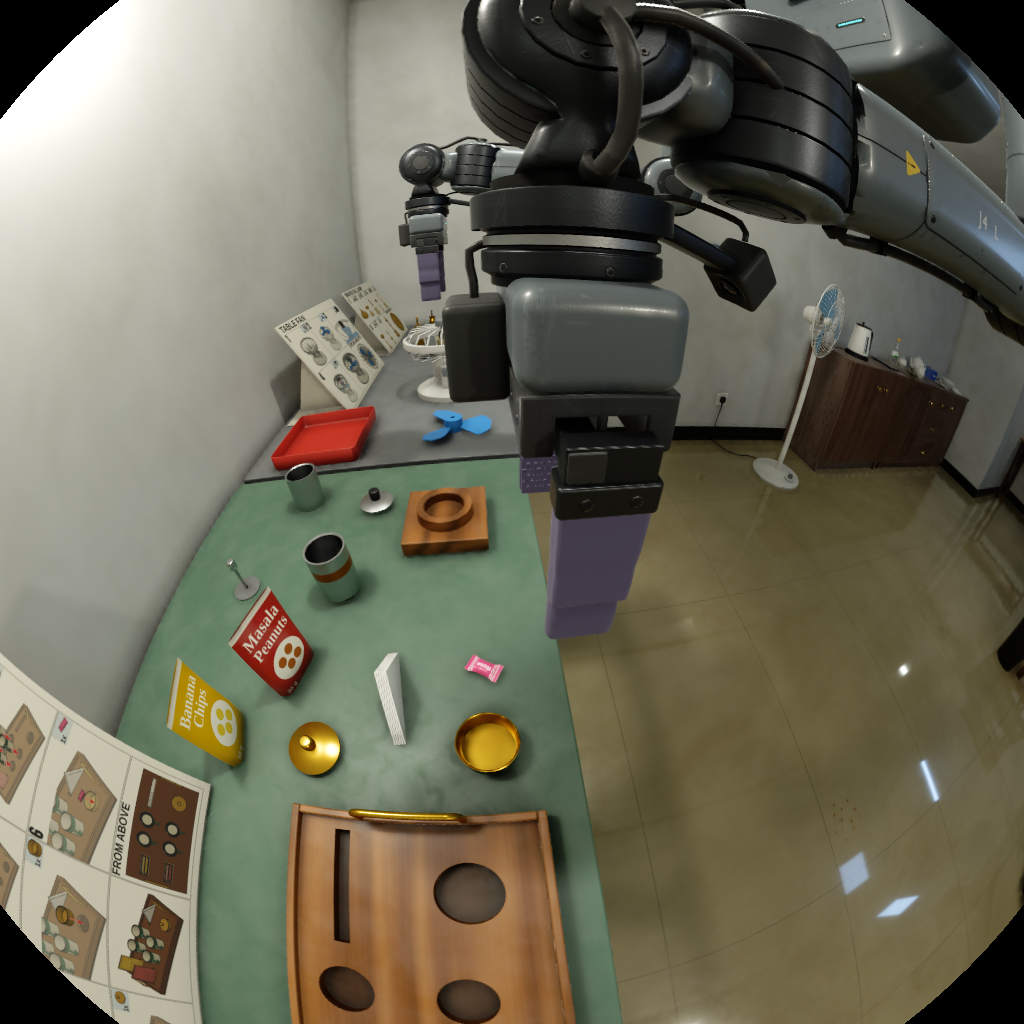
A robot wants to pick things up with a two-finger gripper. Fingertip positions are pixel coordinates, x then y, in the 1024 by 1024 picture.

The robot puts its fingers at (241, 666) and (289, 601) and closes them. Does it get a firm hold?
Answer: Yes

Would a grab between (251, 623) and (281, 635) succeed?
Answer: Yes

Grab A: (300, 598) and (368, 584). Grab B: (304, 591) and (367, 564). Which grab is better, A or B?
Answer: B

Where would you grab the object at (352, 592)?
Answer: [[312, 586], [358, 561]]

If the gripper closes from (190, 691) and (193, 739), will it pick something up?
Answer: No

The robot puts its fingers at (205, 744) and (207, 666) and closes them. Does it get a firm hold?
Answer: No

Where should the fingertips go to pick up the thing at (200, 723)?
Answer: [[190, 746], [196, 668]]

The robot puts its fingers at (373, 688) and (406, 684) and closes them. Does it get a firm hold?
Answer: Yes

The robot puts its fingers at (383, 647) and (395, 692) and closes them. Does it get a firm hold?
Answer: No

